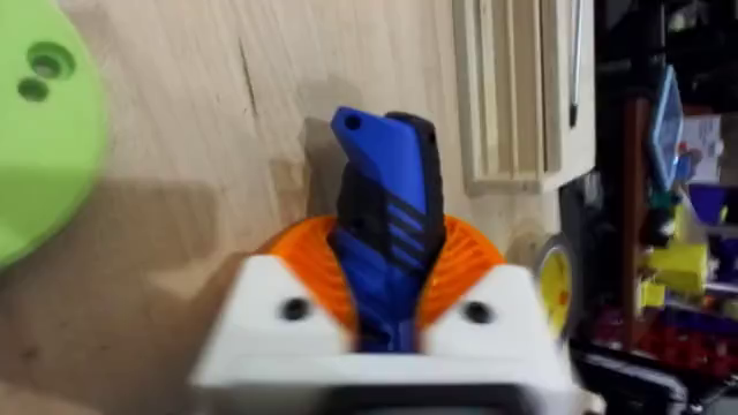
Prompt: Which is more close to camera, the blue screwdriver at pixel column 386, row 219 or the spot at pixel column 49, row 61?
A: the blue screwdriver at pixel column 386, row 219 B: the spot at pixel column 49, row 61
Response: B

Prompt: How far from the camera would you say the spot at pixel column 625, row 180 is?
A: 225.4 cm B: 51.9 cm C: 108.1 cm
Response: C

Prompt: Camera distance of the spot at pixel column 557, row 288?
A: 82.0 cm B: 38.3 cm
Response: B

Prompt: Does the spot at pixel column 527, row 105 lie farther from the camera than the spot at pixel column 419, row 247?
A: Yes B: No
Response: A

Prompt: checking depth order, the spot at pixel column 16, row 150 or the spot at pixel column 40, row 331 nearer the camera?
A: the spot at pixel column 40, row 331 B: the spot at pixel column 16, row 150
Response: B

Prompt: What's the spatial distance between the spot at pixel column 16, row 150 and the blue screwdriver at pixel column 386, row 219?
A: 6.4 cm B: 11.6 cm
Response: B

